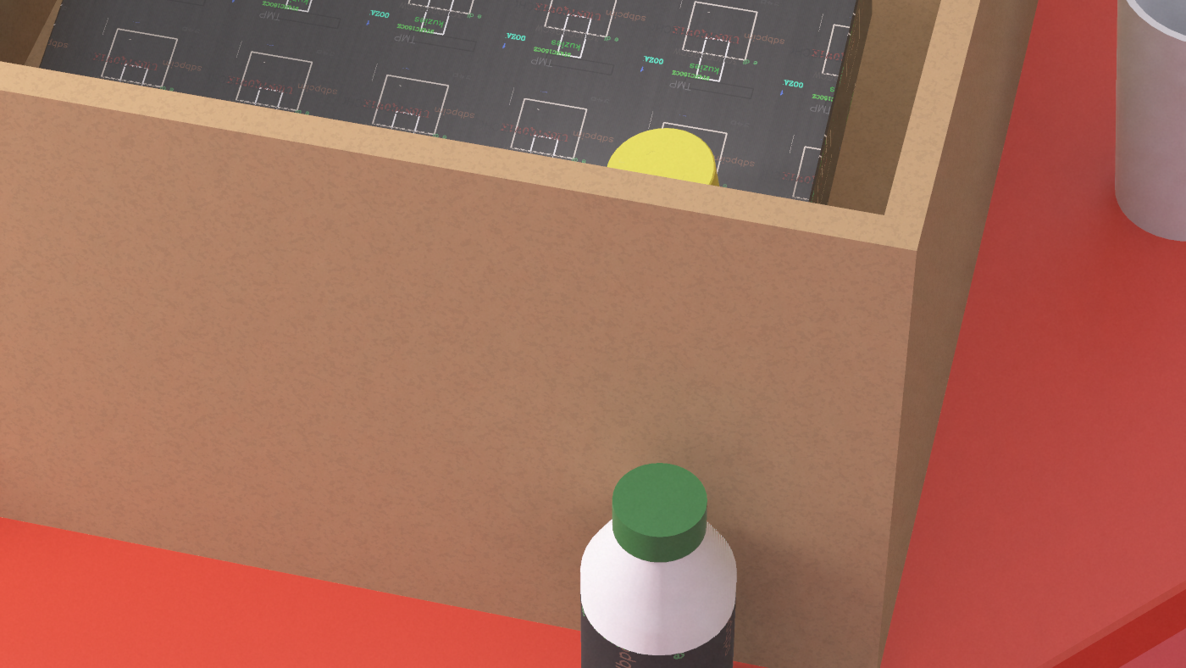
The distance of the point at (315, 498) from the bottle at pixel (658, 578) is about 0.5 feet.
Comparing the point at (315, 498) with the point at (37, 9), the object at greater depth is the point at (37, 9).
The estimated distance from the point at (448, 622) to the point at (300, 206) is 0.6 feet.
